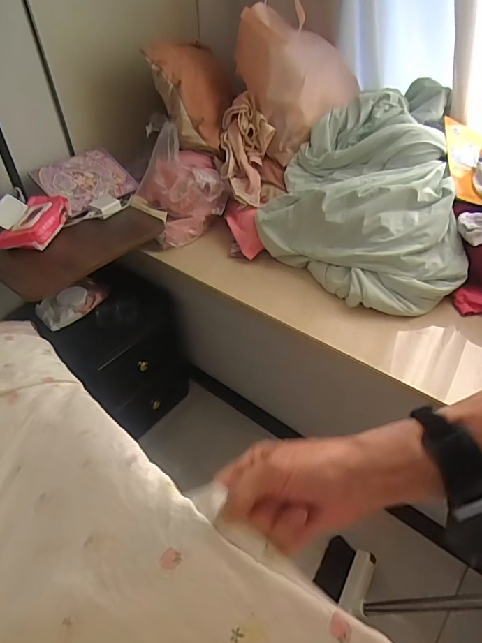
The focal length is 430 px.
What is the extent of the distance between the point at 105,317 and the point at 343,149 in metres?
0.72

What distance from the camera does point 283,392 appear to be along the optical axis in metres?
1.05

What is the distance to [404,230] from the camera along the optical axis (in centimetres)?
86.5

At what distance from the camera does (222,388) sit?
1.31m

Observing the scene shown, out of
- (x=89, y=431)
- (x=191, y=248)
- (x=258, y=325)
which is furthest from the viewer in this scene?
(x=191, y=248)

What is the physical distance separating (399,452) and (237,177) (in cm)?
88.7

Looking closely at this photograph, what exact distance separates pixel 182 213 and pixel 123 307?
0.953 feet

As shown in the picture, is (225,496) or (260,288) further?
(260,288)

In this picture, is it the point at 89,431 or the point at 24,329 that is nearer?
the point at 89,431

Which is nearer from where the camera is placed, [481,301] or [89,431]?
[89,431]

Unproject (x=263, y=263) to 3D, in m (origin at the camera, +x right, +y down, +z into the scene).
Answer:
(0.053, -0.140, 1.026)

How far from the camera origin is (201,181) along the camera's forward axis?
103.3 centimetres

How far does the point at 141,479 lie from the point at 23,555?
15.3cm

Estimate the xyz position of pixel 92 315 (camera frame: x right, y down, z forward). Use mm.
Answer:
(-384, -18, 1130)

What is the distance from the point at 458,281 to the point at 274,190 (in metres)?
0.48

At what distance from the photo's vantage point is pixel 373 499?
0.34 m

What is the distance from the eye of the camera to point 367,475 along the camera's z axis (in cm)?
33.7

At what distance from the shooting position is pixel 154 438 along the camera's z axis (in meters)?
1.23

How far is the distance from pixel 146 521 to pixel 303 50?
39.80 inches

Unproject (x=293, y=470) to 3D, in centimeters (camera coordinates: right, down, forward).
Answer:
(4.0, 11.3, 33.3)

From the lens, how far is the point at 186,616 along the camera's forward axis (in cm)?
32.8

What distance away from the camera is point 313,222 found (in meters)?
0.94

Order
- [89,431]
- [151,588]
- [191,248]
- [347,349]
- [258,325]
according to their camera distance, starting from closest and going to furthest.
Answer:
[151,588], [89,431], [347,349], [258,325], [191,248]
